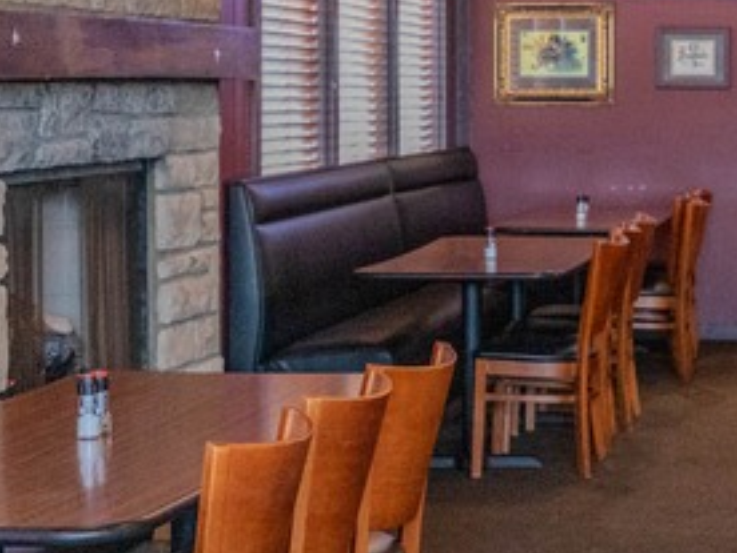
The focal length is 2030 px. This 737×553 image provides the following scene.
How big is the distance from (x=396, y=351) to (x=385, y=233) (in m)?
1.34

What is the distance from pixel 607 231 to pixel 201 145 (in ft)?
9.53

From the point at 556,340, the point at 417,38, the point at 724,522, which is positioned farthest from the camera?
the point at 417,38

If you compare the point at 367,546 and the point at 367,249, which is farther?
the point at 367,249

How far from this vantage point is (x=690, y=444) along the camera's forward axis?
25.9ft

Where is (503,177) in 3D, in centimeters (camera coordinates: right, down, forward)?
(76, -56, 1139)

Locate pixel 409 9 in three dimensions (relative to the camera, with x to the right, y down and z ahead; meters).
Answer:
(0.21, -1.36, 10.34)

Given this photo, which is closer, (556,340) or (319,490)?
(319,490)

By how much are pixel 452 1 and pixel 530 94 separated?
0.69 meters

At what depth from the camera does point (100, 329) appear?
6306 millimetres

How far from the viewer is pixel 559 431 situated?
8306mm

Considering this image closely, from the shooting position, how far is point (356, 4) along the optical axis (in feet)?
30.4

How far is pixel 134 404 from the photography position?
4.24 meters

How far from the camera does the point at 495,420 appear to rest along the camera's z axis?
7707mm

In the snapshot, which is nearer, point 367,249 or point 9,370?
point 9,370

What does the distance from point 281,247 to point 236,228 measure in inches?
9.9

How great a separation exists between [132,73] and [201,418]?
2.22 metres

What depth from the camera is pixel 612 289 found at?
7.50 meters

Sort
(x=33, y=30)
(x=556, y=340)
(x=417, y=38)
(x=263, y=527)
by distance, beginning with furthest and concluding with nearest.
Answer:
1. (x=417, y=38)
2. (x=556, y=340)
3. (x=33, y=30)
4. (x=263, y=527)

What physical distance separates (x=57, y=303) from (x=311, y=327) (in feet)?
6.12

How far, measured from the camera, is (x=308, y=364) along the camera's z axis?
7.31m

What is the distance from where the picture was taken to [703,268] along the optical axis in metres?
11.3

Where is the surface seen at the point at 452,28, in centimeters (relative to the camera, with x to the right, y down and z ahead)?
(46, -137, 1116)
